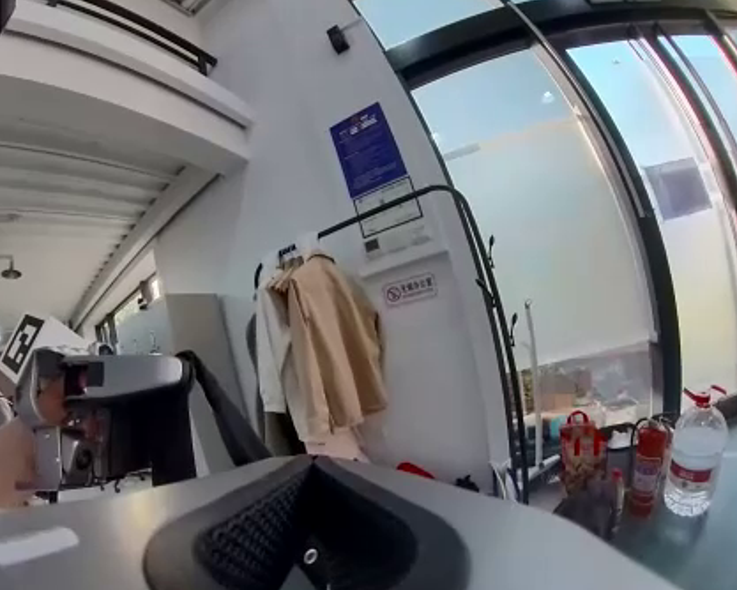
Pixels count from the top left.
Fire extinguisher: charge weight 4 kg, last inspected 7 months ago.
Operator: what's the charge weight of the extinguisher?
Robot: 4 kg
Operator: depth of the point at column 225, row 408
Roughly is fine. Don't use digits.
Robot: Nineteen centimetres.
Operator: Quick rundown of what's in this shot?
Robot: A wide-angle indoor view with gripper hardware in the foreground, clothes hanging on a black rack against a white wall, a blue poster, tall windows, and a fire extinguisher and large water bottle on the right.
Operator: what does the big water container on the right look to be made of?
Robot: Clear plastic
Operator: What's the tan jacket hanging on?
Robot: The black clothes rack
